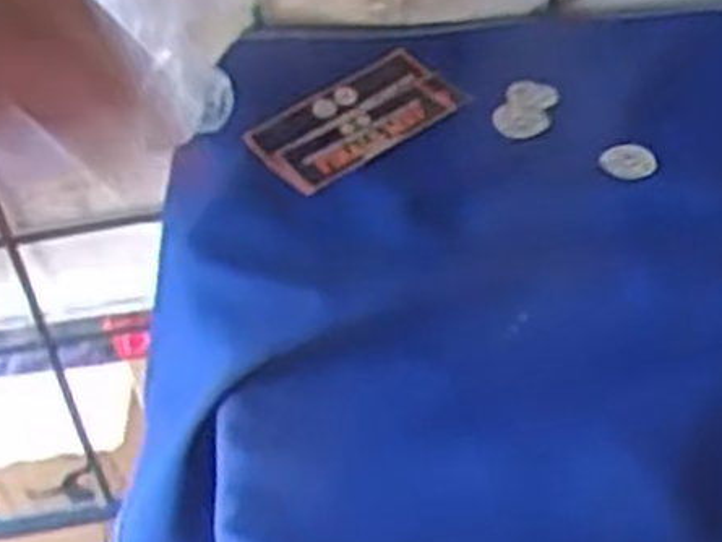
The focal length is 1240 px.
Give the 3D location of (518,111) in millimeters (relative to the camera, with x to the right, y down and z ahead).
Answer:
(104, -106, 817)

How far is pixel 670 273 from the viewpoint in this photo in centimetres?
68.9

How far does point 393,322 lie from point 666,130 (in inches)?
9.30

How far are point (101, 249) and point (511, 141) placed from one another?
348mm

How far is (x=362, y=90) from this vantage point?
0.838m

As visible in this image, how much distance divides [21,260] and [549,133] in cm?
40.9

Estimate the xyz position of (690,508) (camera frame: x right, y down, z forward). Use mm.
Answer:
(158, 114, 587)

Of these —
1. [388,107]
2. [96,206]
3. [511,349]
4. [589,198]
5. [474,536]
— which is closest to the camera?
[474,536]

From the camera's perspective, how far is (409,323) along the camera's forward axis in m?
0.681

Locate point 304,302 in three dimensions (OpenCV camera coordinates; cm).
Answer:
(-3.1, 1.8, 70.2)

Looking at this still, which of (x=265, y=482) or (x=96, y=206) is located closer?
(x=265, y=482)

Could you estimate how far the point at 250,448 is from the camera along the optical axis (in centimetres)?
64.6

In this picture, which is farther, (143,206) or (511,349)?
(143,206)

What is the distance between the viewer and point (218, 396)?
0.692m

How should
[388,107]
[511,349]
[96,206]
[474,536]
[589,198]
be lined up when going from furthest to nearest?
[96,206] → [388,107] → [589,198] → [511,349] → [474,536]

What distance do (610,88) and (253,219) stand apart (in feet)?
0.878

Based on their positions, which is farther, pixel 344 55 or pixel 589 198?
pixel 344 55

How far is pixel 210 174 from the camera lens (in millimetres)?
798

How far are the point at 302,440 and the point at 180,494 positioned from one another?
4.16 inches

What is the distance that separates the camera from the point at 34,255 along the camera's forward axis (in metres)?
0.953

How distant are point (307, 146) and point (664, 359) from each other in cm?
28.1

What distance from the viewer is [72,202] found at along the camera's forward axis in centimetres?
91.4

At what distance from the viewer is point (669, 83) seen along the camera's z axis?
2.739 ft
